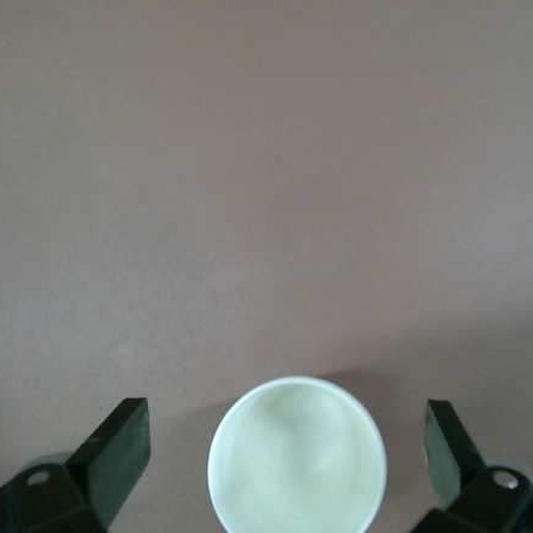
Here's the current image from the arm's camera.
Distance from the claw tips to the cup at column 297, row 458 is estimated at five inches.
